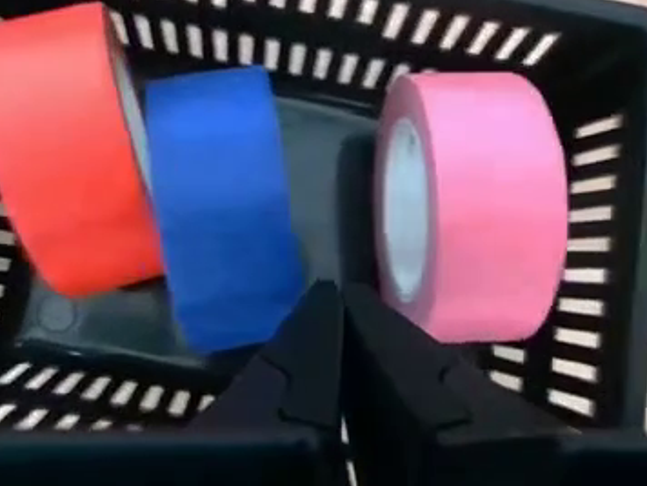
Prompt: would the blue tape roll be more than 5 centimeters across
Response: no

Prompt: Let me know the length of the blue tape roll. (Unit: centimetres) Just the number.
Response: 5.5

